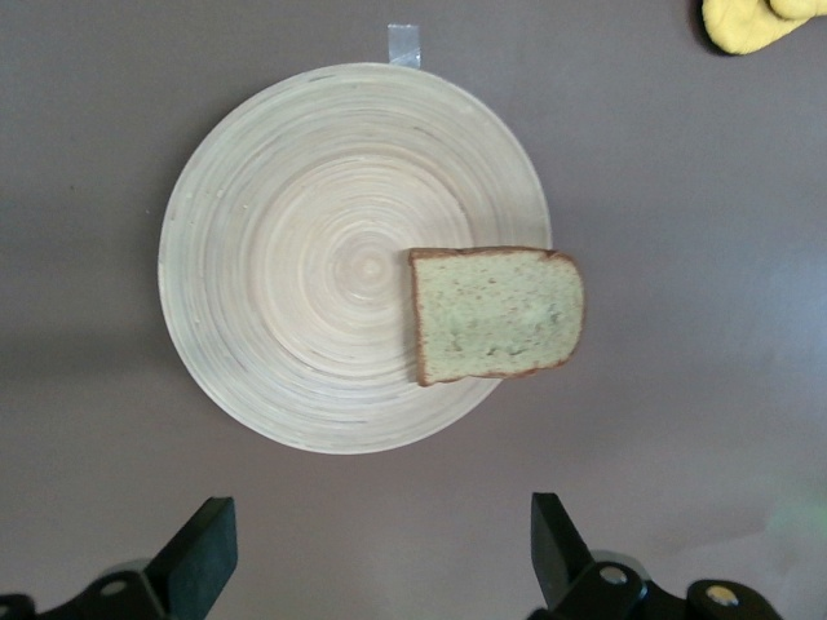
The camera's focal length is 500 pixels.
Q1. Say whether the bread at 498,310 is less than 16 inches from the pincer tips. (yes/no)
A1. Yes.

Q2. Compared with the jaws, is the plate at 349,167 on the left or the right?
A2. Left.

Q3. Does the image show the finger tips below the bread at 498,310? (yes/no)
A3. Yes.

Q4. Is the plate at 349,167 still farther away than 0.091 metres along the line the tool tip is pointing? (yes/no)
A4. Yes.

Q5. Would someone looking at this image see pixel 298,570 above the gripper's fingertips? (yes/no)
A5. No.

